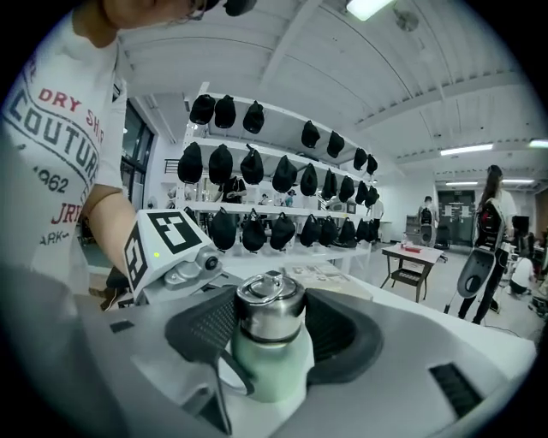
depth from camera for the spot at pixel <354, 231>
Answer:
about 113.0 centimeters
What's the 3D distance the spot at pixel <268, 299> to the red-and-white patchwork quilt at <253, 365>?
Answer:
not in frame
